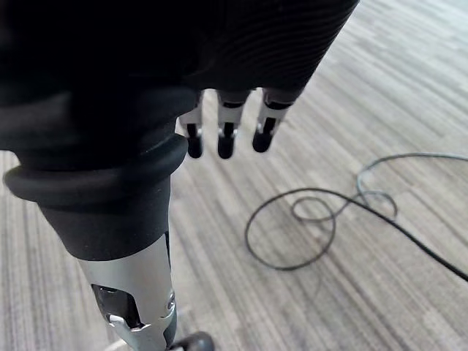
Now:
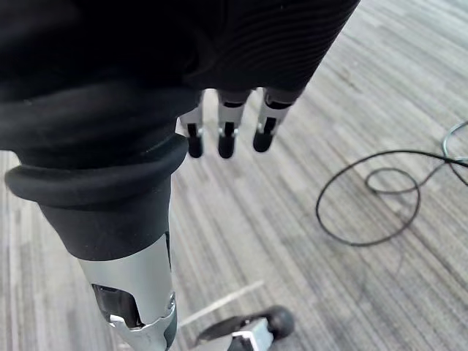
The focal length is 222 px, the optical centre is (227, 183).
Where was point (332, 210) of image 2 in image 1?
[261, 234]
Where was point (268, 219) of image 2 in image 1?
[201, 242]
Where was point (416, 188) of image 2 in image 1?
[333, 216]
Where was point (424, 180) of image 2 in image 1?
[341, 209]
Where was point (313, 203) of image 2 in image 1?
[244, 227]
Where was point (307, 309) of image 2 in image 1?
[230, 335]
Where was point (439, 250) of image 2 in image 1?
[351, 274]
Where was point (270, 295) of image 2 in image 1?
[195, 321]
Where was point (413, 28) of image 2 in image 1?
[342, 76]
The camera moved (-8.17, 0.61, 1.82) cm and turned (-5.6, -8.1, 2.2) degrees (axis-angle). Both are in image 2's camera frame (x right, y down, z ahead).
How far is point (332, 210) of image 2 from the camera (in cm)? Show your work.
Same point in image 1: (261, 234)
Lens distortion: small
Corrected for the turn = (261, 234) rotated by (5.6, 8.1, -2.2) degrees = (295, 211)
Disparity in x = 295 − 332 = -37 px
Pixels from centre = 295 − 227 = 68 px
Depth = (focal length × move right − pixels from centre × move ahead) / disparity = (222 × (-8.17) − 68 × 1.82) / (-37) = (-1813.74 − 123.76) / (-37) = -1937.5 / (-37) = 52.4 cm
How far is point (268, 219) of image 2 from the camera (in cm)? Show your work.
Same point in image 1: (201, 242)
Lens distortion: small
Corrected for the turn = (201, 242) rotated by (5.6, 8.1, -2.2) degrees = (235, 219)
Disparity in x = 235 − 268 = -33 px
Pixels from centre = 235 − 227 = 8 px
Depth = (focal length × move right − pixels from centre × move ahead) / disparity = (222 × (-8.17) − 8 × 1.82) / (-33) = (-1813.74 − 14.56) / (-33) = -1828.3 / (-33) = 55.4 cm
